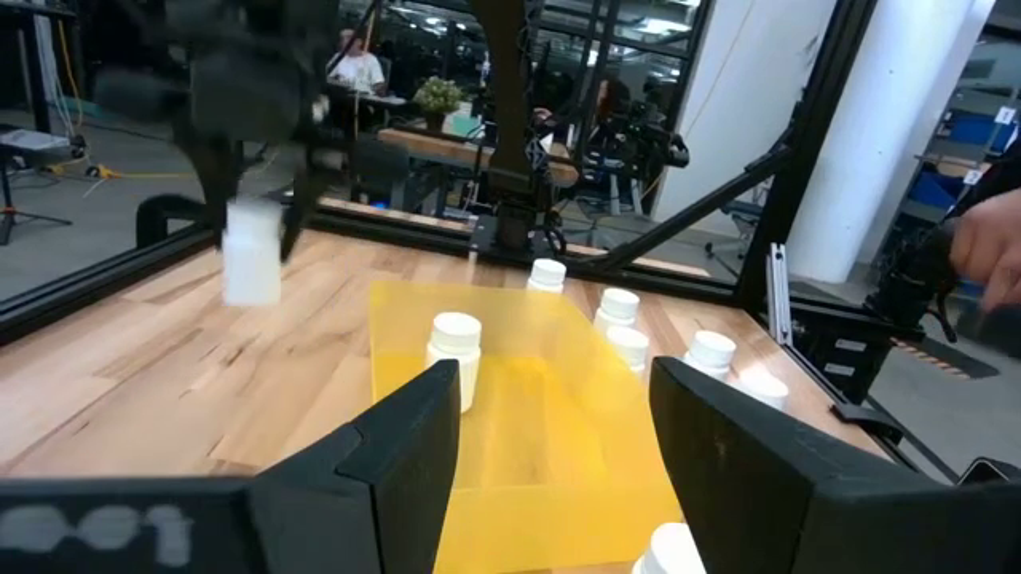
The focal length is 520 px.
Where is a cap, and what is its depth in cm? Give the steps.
Pixel: (455, 337)
Opposite edges: (433, 333), (479, 333)
Apparent size = 479 − 433 = 46 px
Physical size ≈ 3.3 cm
Distance from the camera = focal length × physical size / apparent size = 520 × 3.3 / 46 = 37.3 cm
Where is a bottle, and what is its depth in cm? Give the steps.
Pixel: (252, 214)
Opposite edges: (250, 305), (252, 200)
Apparent size = √((252 − 250)² + (305 − 200)²) = 105 px
Physical size ≈ 7.4 cm
Distance from the camera = focal length × physical size / apparent size = 520 × 7.4 / 105 = 36.6 cm
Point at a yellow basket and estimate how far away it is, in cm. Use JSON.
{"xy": [562, 496], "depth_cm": 25.4}
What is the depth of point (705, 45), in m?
3.645
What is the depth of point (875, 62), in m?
3.316
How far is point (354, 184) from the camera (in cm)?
34.1
